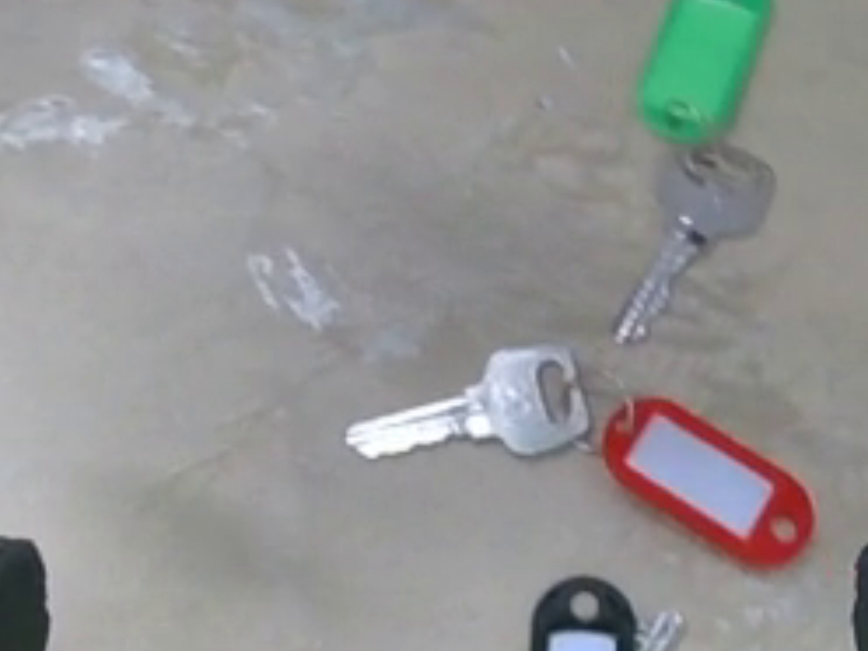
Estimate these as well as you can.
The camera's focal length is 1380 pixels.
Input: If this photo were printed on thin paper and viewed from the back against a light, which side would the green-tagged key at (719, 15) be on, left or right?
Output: left
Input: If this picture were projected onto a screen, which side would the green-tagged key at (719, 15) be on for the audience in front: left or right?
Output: right
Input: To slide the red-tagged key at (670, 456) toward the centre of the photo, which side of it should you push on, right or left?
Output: right
